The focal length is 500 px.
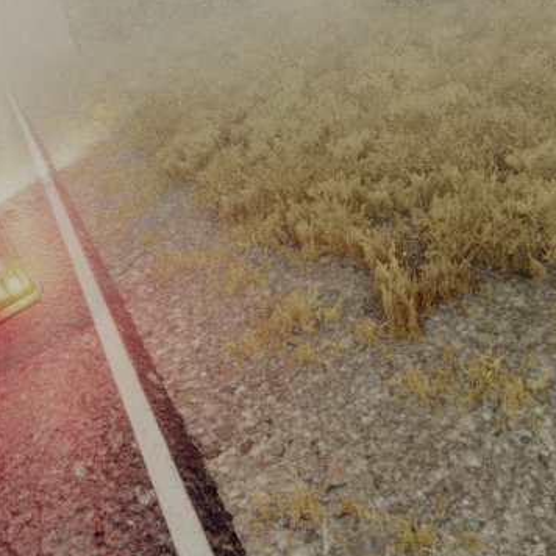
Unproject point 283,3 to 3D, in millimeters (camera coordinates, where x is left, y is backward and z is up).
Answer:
(-272, -19986, 11680)

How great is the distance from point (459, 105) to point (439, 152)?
6.34 ft

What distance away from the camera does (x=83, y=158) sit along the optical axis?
986cm

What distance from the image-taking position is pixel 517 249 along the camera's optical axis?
4.22m

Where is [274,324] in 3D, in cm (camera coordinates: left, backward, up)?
(6, -442, -36)

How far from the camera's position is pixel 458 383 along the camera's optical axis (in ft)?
11.9

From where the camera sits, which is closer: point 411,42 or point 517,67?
point 517,67

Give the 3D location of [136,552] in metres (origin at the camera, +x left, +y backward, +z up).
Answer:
(0.81, -2.96, -1.48)

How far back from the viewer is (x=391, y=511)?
10.1ft

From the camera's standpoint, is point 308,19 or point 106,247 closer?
point 106,247

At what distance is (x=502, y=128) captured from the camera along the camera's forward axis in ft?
18.5

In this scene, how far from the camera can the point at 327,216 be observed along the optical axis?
482 centimetres

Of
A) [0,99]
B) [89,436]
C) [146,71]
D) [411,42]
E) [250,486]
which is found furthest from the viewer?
[0,99]

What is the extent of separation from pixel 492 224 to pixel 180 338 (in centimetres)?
274

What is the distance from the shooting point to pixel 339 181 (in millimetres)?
5407

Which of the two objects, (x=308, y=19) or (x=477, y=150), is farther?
(x=308, y=19)

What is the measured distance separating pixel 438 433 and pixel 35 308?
4.00m

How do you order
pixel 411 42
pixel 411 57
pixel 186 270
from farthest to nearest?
pixel 411 42, pixel 411 57, pixel 186 270

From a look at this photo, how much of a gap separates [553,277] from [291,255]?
84.2 inches

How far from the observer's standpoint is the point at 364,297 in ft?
14.6

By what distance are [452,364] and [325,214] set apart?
1728 mm
